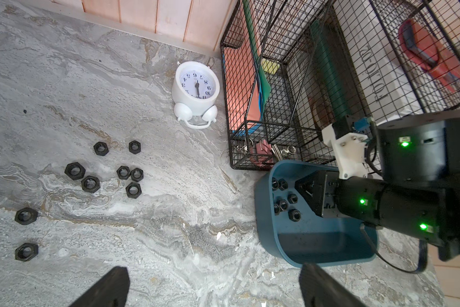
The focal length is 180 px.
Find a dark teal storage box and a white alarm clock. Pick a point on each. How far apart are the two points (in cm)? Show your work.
Dark teal storage box: at (325, 242), depth ≈ 37.3 cm
White alarm clock: at (196, 82), depth ≈ 35.0 cm
Difference across the image ≈ 39.4 cm
Depth difference = 37.3 - 35.0 = 2.3 cm
Total distance = sqrt(difference across the image^2 + depth difference^2) = sqrt(39.4^2 + 2.3^2) = 39.5 cm
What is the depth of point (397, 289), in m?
0.409
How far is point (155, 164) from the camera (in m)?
0.305
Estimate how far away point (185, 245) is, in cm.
28.4
